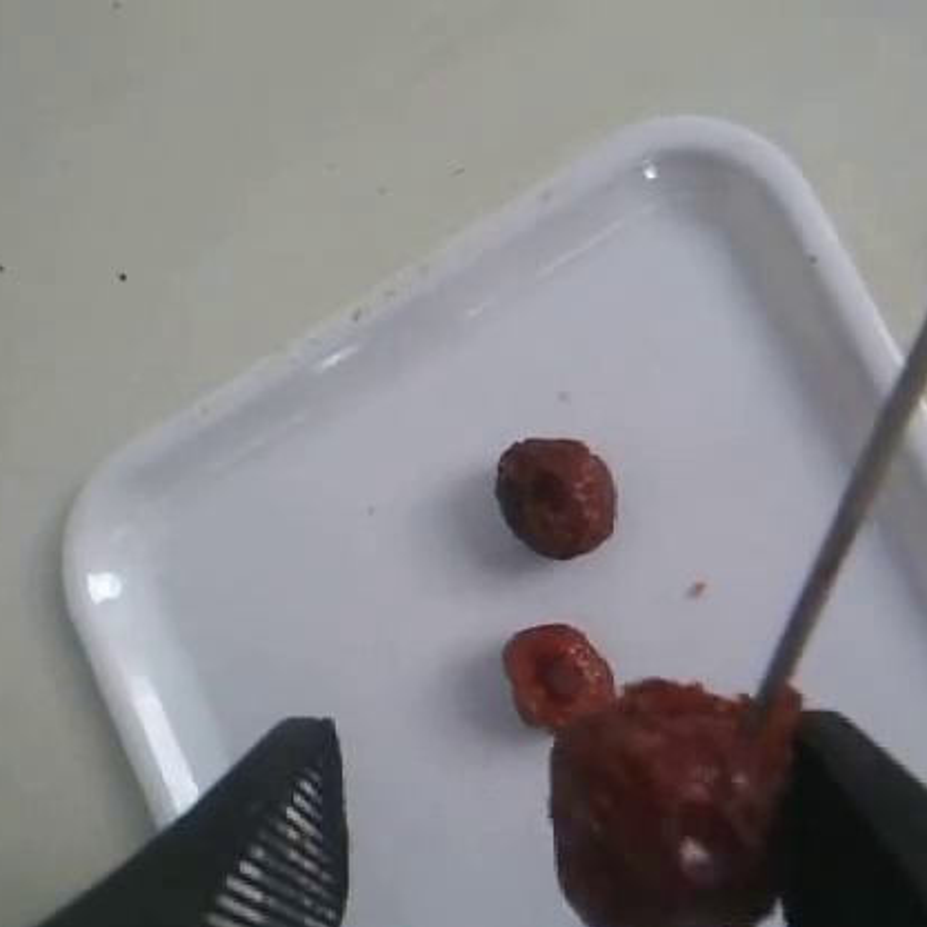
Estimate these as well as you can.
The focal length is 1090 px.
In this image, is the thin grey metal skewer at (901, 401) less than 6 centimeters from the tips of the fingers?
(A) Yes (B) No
(B)
